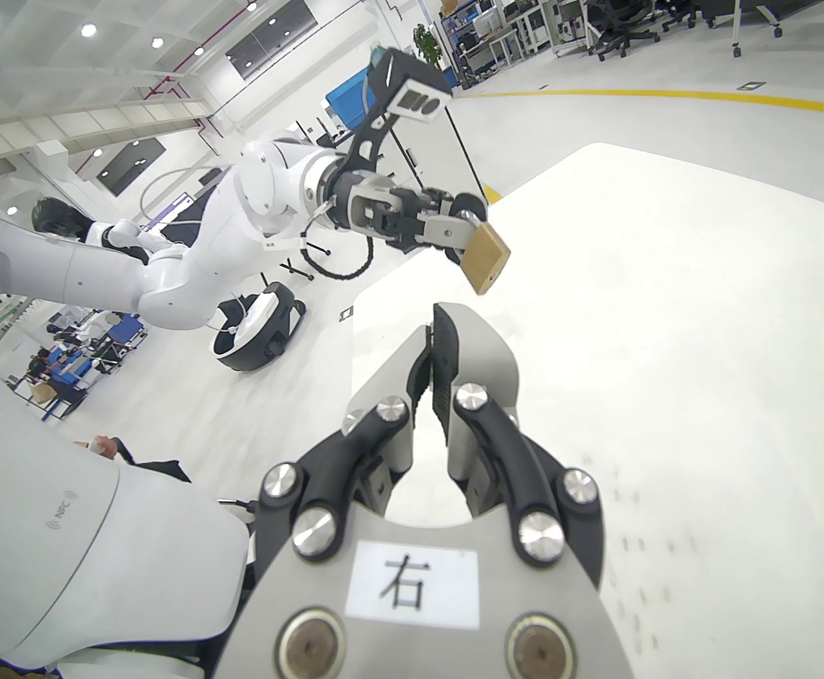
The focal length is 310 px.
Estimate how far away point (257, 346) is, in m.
2.203
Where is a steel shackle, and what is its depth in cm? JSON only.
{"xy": [468, 215], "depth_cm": 23.9}
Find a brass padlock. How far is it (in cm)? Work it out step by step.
Pixel: (486, 258)
Edge pixels: (469, 282), (498, 234)
Apparent size = √((498 - 469)² + (282 - 234)²) = 56 px
Real size ≈ 4.1 cm
Depth = focal length × real size / apparent size = 310 × 4.1 / 56 = 22.7 cm
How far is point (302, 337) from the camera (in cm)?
230.7
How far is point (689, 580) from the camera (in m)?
0.165
